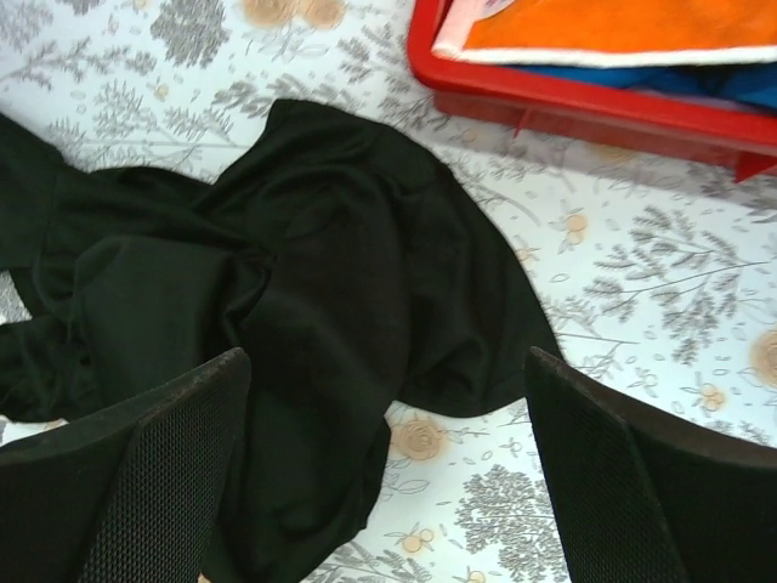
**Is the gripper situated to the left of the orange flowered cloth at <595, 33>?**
yes

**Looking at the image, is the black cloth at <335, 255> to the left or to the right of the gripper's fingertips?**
left

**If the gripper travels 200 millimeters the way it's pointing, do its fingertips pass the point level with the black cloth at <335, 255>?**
yes

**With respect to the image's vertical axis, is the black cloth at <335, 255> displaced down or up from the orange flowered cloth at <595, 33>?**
down

